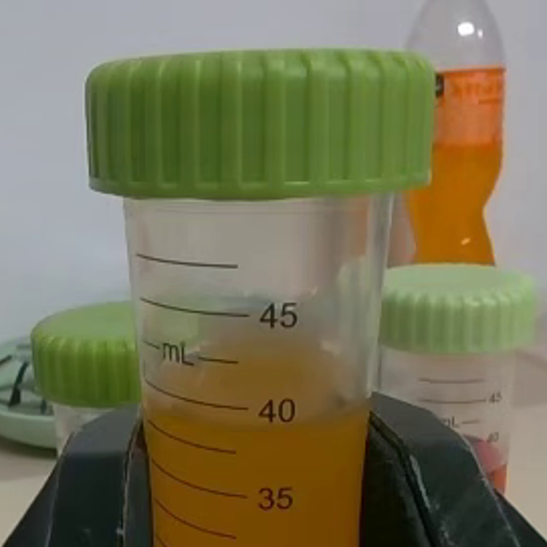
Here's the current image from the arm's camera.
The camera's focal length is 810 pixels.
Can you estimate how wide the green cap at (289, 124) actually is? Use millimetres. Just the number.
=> 13
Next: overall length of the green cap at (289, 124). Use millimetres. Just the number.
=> 33
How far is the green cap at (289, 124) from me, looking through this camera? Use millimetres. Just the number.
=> 69
